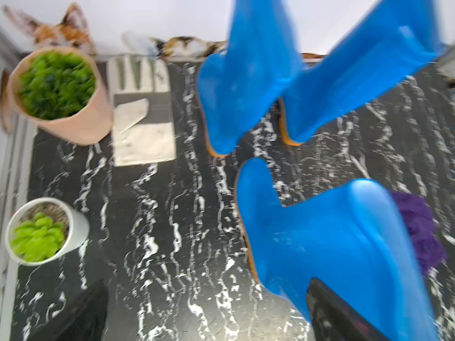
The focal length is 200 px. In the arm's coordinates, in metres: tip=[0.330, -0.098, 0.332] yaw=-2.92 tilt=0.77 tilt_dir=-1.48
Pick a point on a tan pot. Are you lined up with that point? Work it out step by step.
Tan pot: at (60, 93)
Where the gripper would land, going straight down: (188, 253)
Offset right in the picture ≈ -0.217 m
Offset up in the picture ≈ 0.238 m
Picture right, in the arm's axes = (cos(yaw), sin(yaw)) = (cos(-2.92), sin(-2.92)) = (-0.976, -0.220)
Picture up, in the arm's axes = (-sin(yaw), cos(yaw)) = (0.220, -0.976)
Move = offset right · picture right + offset up · picture up = -0.217 · (-0.976, -0.220) + 0.238 · (0.220, -0.976) = (0.264, -0.185) m
New position = tip + move = (0.330, -0.098) + (0.264, -0.185) = (0.594, -0.283) m
Distance to move = √(0.264² + (-0.185)²) = 0.322 m
Lined up (within 0.02 m)? 0.322 ≥ 0.02, so no
